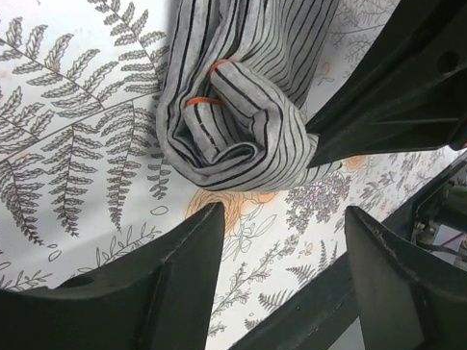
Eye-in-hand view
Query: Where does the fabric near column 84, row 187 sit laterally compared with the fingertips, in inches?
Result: Left: 3.1 inches.
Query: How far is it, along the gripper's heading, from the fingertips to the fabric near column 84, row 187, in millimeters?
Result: 5 millimeters.
